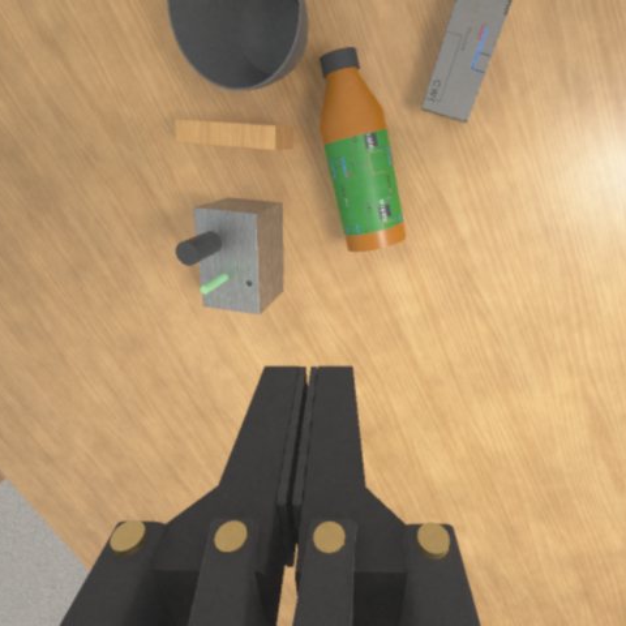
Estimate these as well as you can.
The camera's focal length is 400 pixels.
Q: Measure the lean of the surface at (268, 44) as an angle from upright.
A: Approximately 90°
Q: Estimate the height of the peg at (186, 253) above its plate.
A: Approximately 40 millimeters
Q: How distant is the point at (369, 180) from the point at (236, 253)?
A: Approximately 134 millimeters
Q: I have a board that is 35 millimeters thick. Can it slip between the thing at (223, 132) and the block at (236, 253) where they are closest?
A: Yes
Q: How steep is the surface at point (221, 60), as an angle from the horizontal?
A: Approximately 75°
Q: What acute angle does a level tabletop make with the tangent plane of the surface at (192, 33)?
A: Approximately 79°
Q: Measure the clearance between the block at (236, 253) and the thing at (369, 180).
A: Approximately 62 millimeters
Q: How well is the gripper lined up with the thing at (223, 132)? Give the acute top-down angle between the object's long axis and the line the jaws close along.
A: Approximately 4°
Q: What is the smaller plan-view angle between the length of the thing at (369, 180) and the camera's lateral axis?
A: Approximately 75°
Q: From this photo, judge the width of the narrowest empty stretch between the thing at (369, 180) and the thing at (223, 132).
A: Approximately 33 millimeters
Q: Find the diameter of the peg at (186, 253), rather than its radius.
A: Approximately 20 millimeters
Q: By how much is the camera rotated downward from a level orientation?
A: Approximately 61°
